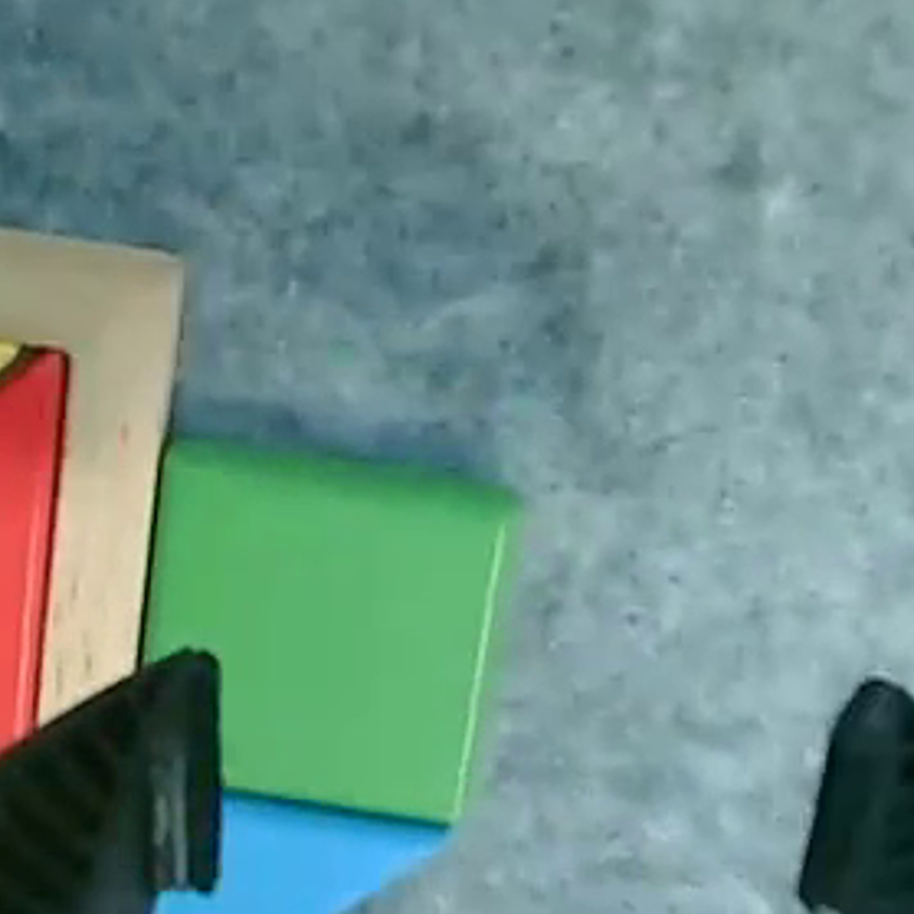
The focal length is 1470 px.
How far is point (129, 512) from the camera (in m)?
0.147
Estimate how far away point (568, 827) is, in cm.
16.3
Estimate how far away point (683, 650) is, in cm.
15.7
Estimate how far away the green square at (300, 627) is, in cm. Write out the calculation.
Physical size: about 3.4 cm
Edge pixels: (150, 606), (487, 654)
Size in the image = sqrt((487 - 150)^2 + (654 - 606)^2) = 340 px
Depth = focal length * physical size / size in the image = 1470 * 3.4 / 340 = 14.7 cm
